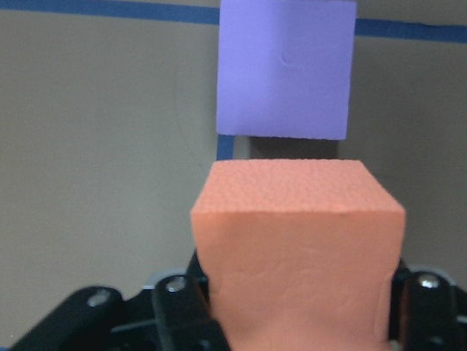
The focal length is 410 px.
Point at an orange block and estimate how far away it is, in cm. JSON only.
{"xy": [298, 238], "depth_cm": 11.0}
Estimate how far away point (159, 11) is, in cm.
23.9
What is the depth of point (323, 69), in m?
0.178
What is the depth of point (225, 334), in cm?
8.2
